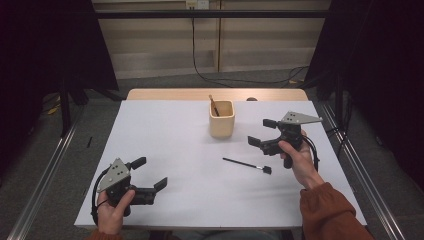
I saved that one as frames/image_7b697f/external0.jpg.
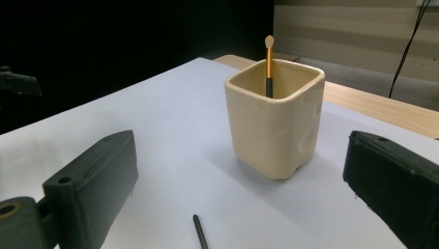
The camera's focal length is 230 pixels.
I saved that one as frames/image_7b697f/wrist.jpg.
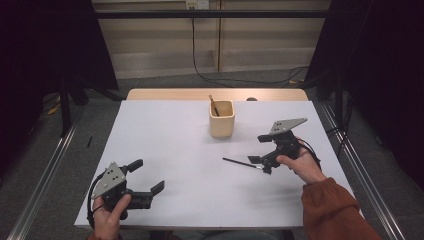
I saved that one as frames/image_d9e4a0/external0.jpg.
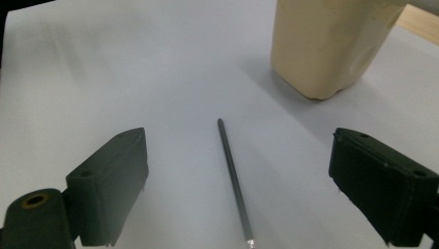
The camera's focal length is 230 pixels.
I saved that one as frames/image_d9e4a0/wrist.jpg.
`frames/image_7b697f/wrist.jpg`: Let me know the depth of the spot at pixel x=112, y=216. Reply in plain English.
7.2cm or so.
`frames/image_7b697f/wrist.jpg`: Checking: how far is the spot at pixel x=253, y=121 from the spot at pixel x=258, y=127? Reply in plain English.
0.7cm
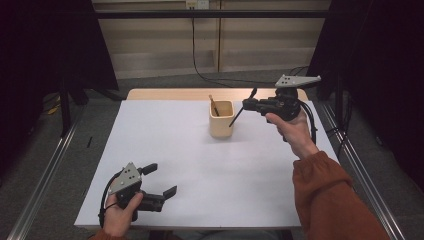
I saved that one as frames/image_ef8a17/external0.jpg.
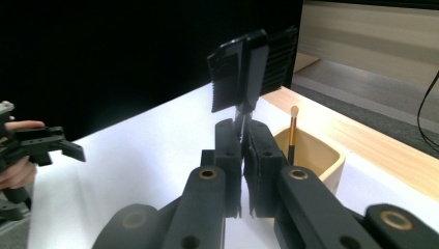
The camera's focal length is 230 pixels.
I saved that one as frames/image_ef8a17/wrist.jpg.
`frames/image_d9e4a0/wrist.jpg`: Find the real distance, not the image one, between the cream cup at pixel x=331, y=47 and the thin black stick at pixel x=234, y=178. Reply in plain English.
Just about 13.3cm.
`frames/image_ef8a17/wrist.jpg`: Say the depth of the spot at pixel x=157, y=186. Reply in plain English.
I'd say 38.0cm.
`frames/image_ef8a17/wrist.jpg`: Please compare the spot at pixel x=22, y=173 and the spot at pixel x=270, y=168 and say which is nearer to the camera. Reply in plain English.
Going with the spot at pixel x=270, y=168.
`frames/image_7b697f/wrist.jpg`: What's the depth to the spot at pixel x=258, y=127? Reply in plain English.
Its depth is about 22.0cm.
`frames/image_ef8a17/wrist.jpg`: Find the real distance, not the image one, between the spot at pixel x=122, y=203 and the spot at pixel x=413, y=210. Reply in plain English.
About 41.5cm, straight-line.
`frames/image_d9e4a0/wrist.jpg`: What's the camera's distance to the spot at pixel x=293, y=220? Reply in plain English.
I'd estimate 17.2cm.
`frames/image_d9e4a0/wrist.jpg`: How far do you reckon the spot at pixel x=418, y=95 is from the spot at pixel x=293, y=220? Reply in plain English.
Just about 19.1cm.
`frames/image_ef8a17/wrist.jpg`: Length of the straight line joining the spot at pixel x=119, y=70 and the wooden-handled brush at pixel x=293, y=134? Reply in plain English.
68.2cm or so.
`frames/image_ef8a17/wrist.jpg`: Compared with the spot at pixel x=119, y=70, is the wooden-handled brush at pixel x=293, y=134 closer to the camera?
Yep
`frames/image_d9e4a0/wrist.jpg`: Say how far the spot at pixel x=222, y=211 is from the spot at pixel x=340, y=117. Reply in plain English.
Roughly 14.7cm in a straight line.
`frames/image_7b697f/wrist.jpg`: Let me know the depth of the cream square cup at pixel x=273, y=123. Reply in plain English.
Roughly 20.5cm.
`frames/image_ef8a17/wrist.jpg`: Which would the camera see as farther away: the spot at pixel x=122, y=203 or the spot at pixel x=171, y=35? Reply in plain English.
The spot at pixel x=171, y=35 is further away.
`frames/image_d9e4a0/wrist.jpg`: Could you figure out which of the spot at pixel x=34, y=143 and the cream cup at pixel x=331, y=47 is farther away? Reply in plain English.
Probably the spot at pixel x=34, y=143.
